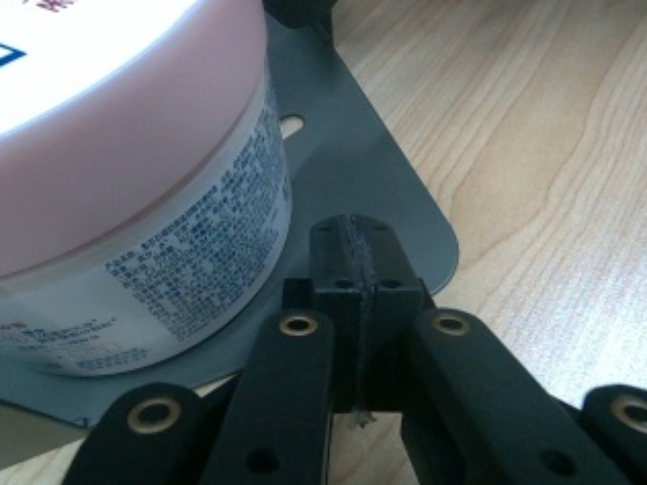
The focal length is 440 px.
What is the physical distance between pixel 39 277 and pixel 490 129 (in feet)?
0.414

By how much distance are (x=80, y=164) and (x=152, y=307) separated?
0.119 feet

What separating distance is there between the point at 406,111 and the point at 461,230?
4.7cm

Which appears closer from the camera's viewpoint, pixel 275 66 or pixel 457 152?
pixel 457 152

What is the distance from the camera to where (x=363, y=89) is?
0.152 m

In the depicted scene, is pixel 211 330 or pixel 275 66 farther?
pixel 275 66

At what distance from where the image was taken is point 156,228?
71 millimetres

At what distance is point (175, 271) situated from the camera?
3.19 inches

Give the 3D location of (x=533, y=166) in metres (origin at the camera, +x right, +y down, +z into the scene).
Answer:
(0.061, -0.022, 0.130)

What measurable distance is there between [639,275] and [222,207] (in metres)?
0.102

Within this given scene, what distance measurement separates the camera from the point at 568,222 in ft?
0.395

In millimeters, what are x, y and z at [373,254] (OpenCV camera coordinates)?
(9, 2, 83)

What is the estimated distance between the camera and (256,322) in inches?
4.19

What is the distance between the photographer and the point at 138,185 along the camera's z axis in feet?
0.209

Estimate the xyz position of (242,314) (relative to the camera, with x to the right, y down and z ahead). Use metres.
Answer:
(-0.020, 0.017, 0.106)

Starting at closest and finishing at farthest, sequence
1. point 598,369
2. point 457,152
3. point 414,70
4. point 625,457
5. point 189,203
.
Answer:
point 625,457 → point 189,203 → point 598,369 → point 457,152 → point 414,70

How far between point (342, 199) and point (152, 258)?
0.210ft

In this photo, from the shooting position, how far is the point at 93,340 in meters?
0.085

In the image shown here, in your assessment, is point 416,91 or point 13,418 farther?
point 416,91

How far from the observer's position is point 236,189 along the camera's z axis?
0.272 ft

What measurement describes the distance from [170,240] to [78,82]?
0.029 metres

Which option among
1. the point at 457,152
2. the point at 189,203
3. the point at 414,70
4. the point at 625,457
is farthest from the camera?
the point at 414,70

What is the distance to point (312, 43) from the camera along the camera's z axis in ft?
0.535
